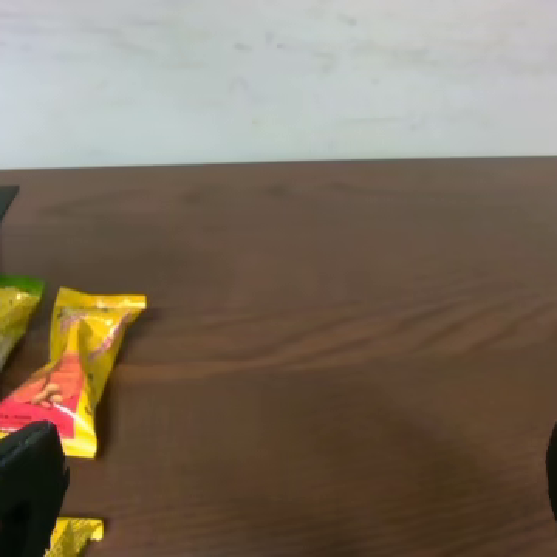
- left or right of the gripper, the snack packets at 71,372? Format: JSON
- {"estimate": "left"}
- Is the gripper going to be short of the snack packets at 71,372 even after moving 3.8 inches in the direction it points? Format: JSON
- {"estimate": true}
